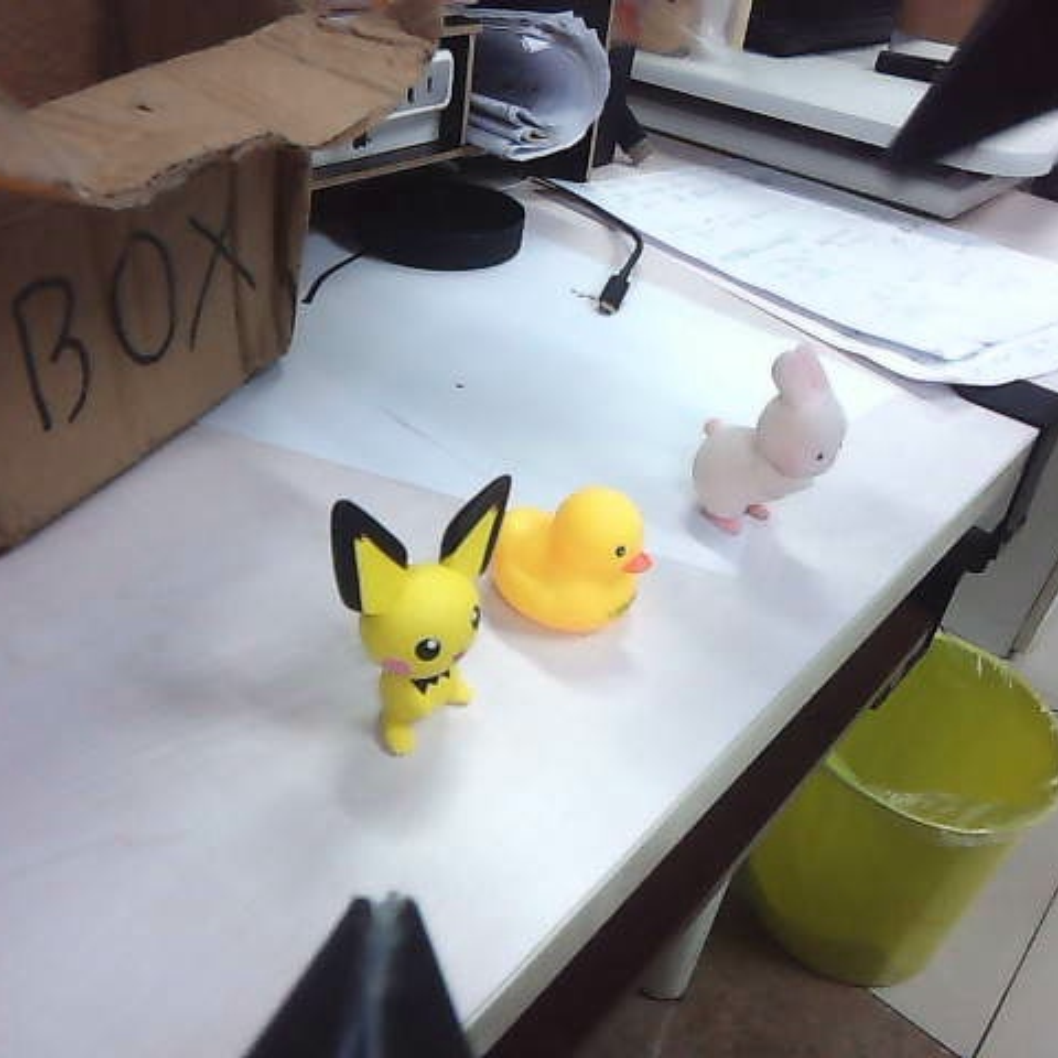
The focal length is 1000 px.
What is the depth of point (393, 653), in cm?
24.9
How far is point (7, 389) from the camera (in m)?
0.29
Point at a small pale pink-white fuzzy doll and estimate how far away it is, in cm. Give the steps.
Location: (748, 468)
Endpoints: (701, 505), (830, 388)
Span in the image = √((830 - 701)² + (505 - 388)²) = 174 px
Physical span ≈ 6.1 cm
Depth = focal length · physical span / span in the image = 1000 · 6.1 / 174 = 35.1 cm
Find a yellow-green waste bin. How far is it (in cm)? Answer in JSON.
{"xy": [891, 836], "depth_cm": 80.2}
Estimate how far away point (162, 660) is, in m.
0.29
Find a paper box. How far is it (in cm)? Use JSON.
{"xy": [14, 292], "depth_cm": 27.9}
